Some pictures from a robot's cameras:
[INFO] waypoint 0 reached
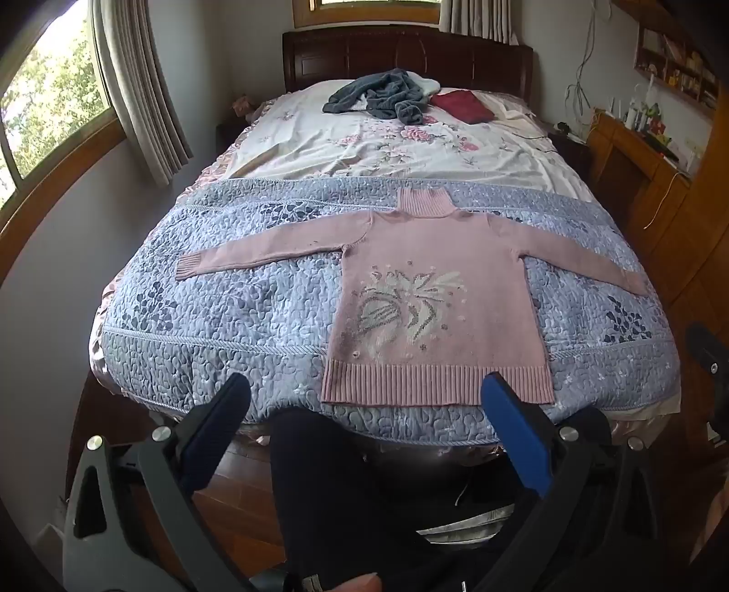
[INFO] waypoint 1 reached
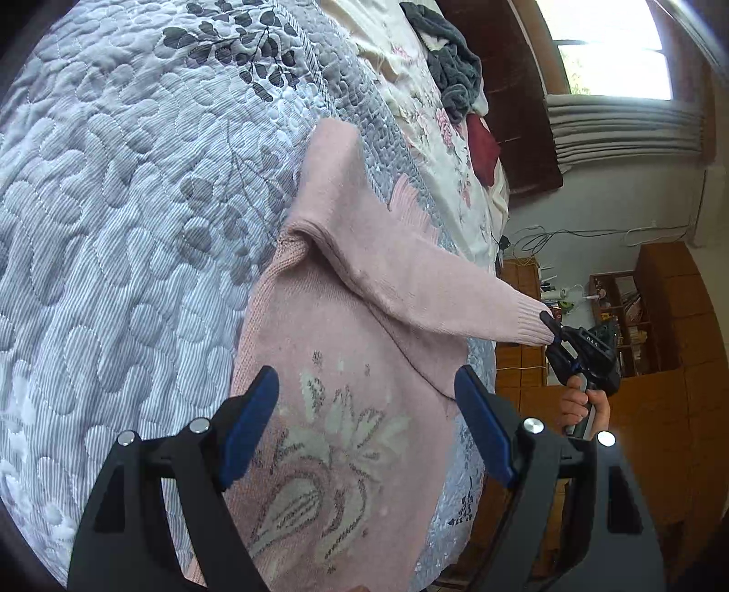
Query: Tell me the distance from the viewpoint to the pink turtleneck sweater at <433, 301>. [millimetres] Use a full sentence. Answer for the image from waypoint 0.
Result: The camera sees the pink turtleneck sweater at <433, 301> at a depth of 571 mm.
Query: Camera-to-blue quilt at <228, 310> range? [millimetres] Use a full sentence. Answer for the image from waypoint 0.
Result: The estimated depth of the blue quilt at <228, 310> from the camera is 553 mm.
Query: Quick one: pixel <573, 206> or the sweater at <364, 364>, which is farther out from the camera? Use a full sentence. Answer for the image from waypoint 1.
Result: Of the sweater at <364, 364> and pixel <573, 206>, the camera is farther from pixel <573, 206>.
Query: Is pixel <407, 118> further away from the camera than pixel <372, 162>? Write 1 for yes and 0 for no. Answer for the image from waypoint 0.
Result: 1
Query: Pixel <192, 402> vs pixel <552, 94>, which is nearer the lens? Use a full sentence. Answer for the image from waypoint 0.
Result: Of pixel <192, 402> and pixel <552, 94>, the lower depth value goes to pixel <192, 402>.
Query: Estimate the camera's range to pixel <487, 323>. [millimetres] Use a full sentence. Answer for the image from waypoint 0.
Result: The depth at pixel <487, 323> is 531 mm.
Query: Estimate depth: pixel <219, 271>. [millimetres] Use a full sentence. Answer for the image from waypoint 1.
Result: The distance between the lens and pixel <219, 271> is 151 mm.
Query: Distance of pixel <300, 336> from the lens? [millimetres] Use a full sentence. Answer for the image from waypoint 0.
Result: The range from the camera to pixel <300, 336> is 523 mm.
